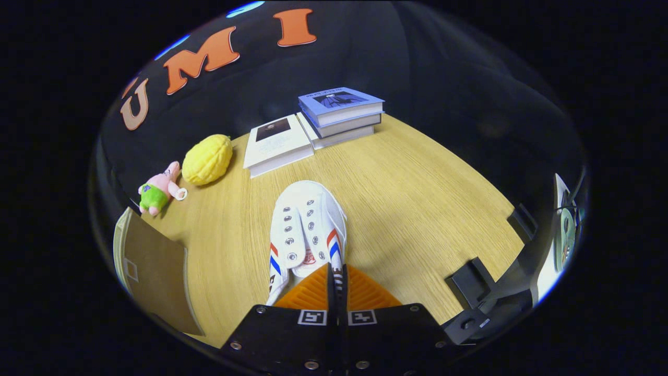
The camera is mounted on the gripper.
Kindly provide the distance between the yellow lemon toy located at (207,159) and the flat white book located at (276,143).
18.6 cm.
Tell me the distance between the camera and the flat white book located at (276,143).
37.8 cm.
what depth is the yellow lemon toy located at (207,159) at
32.3 cm.
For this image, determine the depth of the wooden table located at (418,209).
23.0 cm.
